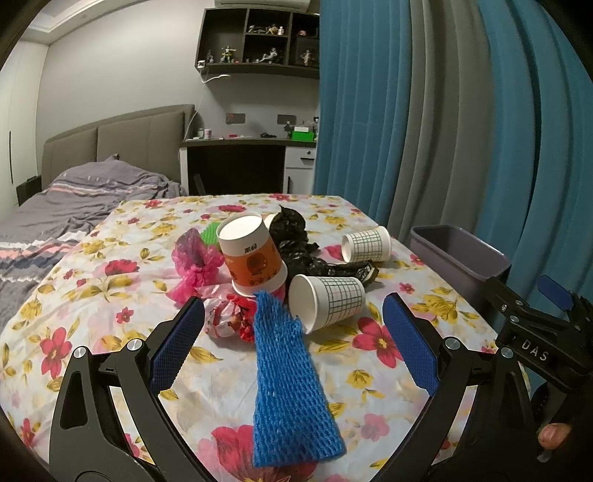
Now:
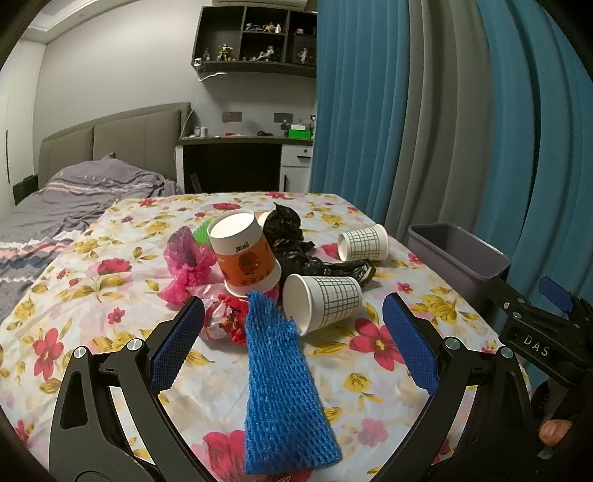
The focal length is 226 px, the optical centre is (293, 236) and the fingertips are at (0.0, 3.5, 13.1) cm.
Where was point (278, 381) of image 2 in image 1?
[285, 377]
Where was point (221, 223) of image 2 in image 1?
[229, 225]
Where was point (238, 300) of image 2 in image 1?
[245, 299]
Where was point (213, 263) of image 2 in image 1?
[221, 264]
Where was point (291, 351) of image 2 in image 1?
[297, 348]
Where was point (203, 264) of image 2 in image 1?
[211, 265]
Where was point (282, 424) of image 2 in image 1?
[289, 418]
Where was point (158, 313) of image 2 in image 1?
[166, 312]
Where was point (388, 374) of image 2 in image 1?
[390, 371]
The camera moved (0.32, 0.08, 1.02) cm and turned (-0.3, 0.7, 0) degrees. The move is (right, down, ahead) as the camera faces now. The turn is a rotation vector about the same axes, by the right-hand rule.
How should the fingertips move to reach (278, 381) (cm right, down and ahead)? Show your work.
In image 1: (285, 377)
Lens distortion: too large to triangulate
Depth by eye: about 16.4 cm
Right of the camera: about -1.3 cm
Down from the camera: about 12.5 cm
Offset = (right, down, depth) - fingertips = (-1.3, 12.5, 16.4) - (0.0, 3.5, 13.1) = (-1.3, 9.0, 3.3) cm
Between the fingers? no
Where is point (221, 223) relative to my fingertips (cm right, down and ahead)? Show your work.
In image 1: (229, 225)
Lens distortion: small
With the camera's turn undone = (229, 225) rotated by (0.3, -0.7, 0) degrees = (226, 224)
Parallax in x = 226 - 221 = 5 px, too small to triangulate
Depth by eye: about 23.8 cm
Right of the camera: about -7.9 cm
Down from the camera: about -1.4 cm
Offset = (right, down, depth) - fingertips = (-7.9, -1.4, 23.8) - (0.0, 3.5, 13.1) = (-7.9, -4.9, 10.7) cm
Between the fingers? no
